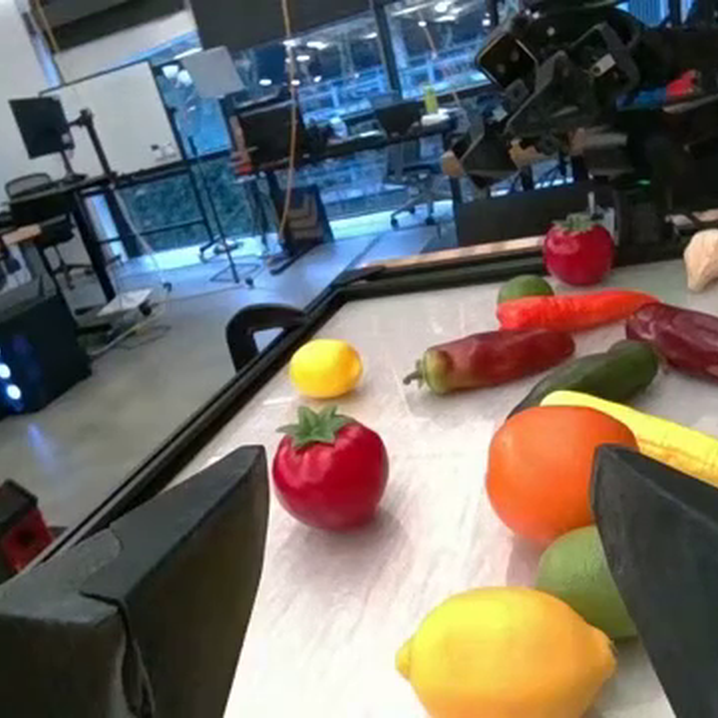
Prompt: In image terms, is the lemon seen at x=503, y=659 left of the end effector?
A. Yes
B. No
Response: B

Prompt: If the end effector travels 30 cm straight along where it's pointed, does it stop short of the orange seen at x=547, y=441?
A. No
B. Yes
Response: A

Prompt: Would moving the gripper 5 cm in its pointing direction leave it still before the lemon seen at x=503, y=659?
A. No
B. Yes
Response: B

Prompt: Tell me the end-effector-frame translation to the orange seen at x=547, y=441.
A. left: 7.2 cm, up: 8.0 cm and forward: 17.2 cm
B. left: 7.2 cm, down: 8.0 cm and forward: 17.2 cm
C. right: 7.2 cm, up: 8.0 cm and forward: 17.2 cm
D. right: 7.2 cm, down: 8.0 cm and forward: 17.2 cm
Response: D

